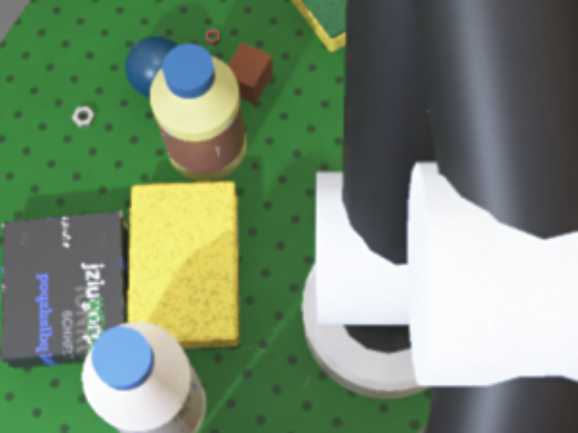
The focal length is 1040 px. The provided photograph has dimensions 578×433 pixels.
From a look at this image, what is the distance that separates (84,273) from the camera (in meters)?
0.65

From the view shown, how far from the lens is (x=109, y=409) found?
0.54 metres

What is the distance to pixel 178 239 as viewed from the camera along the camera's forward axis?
0.66 meters

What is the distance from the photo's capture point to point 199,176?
0.69 meters

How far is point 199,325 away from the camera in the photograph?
636 mm

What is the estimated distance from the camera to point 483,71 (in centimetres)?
31.6

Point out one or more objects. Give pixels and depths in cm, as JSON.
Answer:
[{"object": "sponge", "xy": [185, 262], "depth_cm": 65.0}, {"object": "box", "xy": [61, 287], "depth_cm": 64.7}, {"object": "bottle", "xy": [199, 113], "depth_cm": 61.7}]
